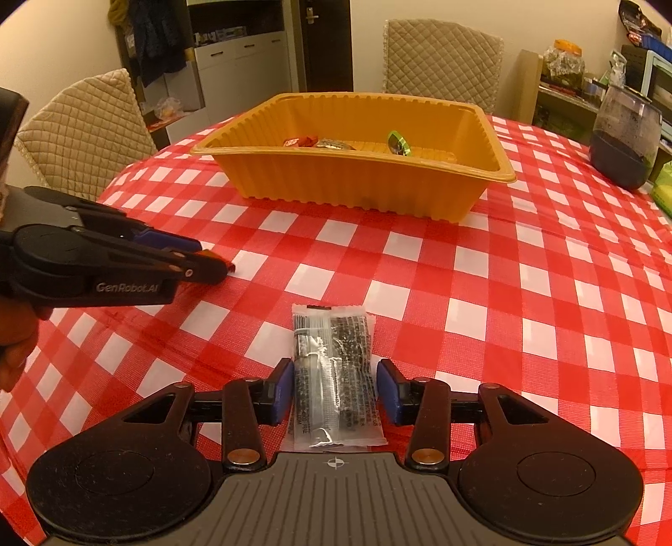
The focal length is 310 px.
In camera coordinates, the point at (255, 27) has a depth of 204.8cm.
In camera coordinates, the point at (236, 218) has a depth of 28.0cm.
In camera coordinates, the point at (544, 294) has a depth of 20.0cm.
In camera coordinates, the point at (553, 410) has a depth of 14.3cm.
